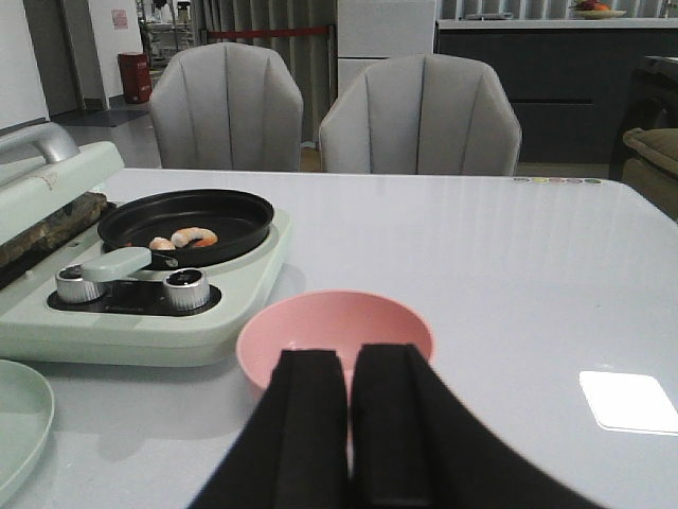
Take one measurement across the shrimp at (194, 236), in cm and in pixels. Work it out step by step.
True size ≈ 4.1 cm
Edges: (171, 238), (216, 236)
Size in the image = √((216 - 171)² + (238 - 236)²) = 45 px
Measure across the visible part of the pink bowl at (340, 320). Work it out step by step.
True size ≈ 13.2 cm
Edges: (236, 345), (433, 336)
Size in the image = √((433 - 236)² + (345 - 336)²) = 197 px
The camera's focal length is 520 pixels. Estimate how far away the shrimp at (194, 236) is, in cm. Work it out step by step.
Depth = focal length × true size / size in the image = 520 × 4.1 / 45 = 47.4 cm
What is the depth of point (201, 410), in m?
0.372
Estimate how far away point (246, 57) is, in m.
1.731
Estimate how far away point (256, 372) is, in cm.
34.4
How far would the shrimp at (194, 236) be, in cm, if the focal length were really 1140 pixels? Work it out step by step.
Depth = focal length × true size / size in the image = 1140 × 4.1 / 45 = 103.9 cm
